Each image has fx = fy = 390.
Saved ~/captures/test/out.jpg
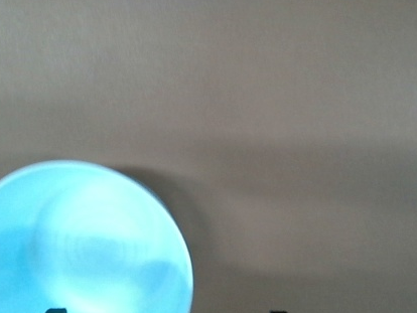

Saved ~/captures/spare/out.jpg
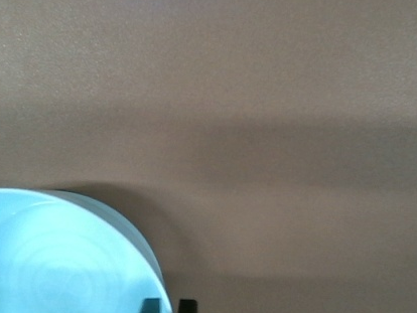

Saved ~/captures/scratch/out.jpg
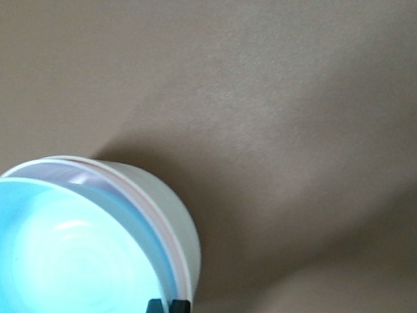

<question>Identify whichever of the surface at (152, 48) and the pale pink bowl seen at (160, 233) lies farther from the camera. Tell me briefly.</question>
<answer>That would be the surface at (152, 48).</answer>
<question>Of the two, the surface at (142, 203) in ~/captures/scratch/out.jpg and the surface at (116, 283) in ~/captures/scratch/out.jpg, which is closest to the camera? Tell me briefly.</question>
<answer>The surface at (142, 203) in ~/captures/scratch/out.jpg is nearer.</answer>
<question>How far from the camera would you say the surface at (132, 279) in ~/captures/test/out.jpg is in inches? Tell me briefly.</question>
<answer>Somewhere near 9.1 in.</answer>
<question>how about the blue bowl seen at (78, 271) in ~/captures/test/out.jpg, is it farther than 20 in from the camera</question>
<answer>No</answer>
